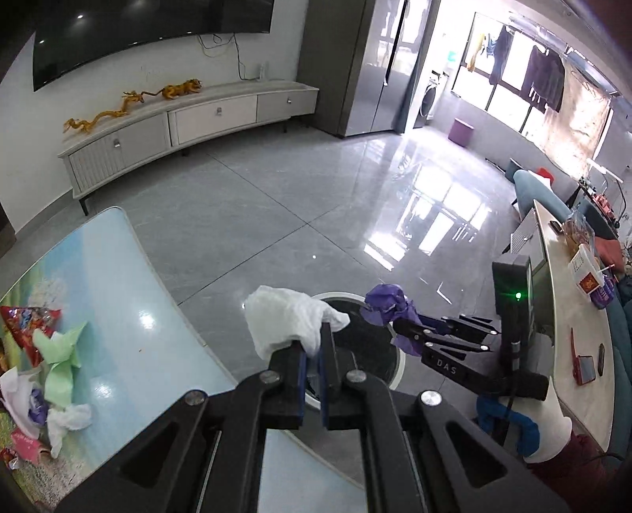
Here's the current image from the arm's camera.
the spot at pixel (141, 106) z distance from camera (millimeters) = 889
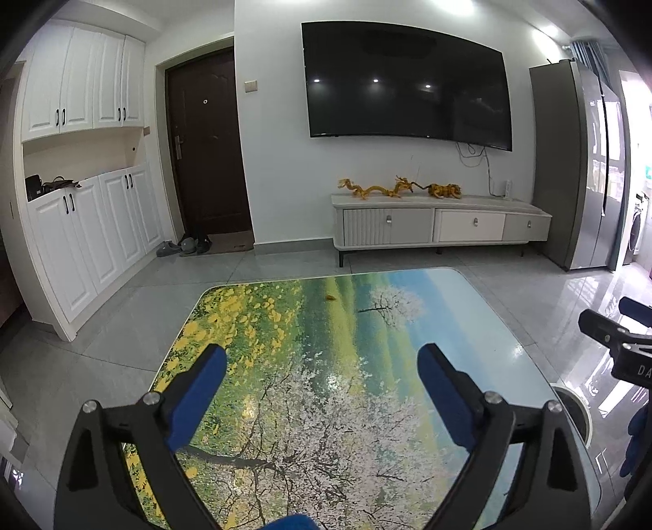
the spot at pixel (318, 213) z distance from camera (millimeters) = 1728
